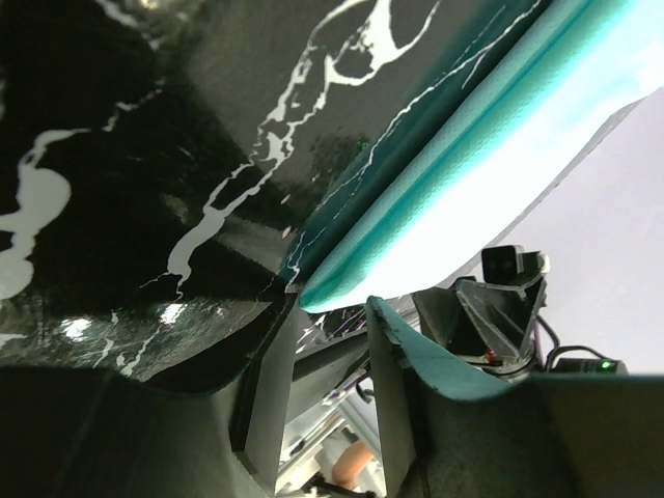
How much distance separates the camera from point (439, 28) in inches?
Answer:
3.5 inches.
Need the camera-distance difference: point (498, 172) minus point (337, 147). In inches, please.
Answer:
2.4 inches.
How far would I have to move to get from point (337, 147) to point (21, 356) in a straight line in inches?
Answer:
3.0 inches.
What distance separates point (21, 356) from the camera in inches?
Answer:
2.9 inches.
